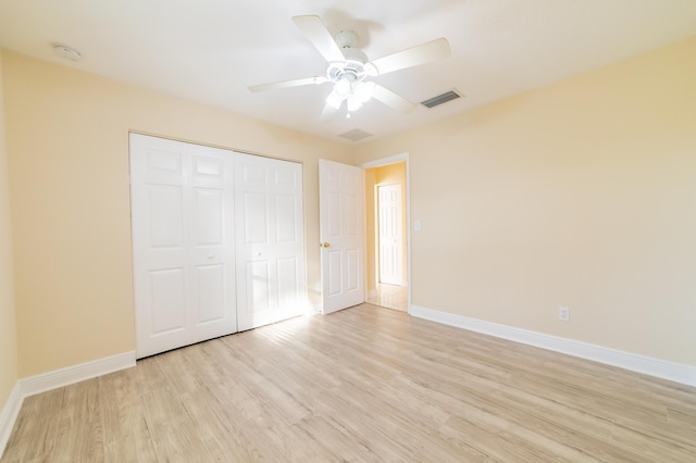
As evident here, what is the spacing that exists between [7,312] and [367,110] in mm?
3335

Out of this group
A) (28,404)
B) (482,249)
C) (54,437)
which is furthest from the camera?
(482,249)

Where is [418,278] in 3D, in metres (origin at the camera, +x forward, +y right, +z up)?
(3.47, 0.95, -0.64)

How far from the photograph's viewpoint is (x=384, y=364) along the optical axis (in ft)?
7.32

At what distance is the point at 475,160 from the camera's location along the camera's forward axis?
2922 mm

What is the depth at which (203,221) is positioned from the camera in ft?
8.88

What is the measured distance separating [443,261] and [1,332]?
3.74 m

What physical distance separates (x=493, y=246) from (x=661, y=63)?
6.09 ft

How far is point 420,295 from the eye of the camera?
344 centimetres

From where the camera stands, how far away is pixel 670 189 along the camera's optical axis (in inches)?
76.5

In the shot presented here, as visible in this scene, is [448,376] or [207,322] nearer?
[448,376]

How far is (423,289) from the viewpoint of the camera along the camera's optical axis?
11.2 ft

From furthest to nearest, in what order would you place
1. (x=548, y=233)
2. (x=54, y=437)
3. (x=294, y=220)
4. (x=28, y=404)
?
(x=294, y=220) > (x=548, y=233) > (x=28, y=404) > (x=54, y=437)

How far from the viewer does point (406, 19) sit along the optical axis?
1604 millimetres

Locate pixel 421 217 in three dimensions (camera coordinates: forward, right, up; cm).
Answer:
(343, 98, 18)

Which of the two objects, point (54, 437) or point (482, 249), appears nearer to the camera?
point (54, 437)

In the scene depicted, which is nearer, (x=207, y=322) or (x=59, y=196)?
(x=59, y=196)

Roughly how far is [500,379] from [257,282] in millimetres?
2593

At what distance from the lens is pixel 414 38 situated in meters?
1.78

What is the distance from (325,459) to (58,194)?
2.69m

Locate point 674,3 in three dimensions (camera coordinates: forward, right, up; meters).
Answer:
(1.55, 1.97, 1.38)

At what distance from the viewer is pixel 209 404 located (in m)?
1.75

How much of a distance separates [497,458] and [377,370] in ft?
3.22
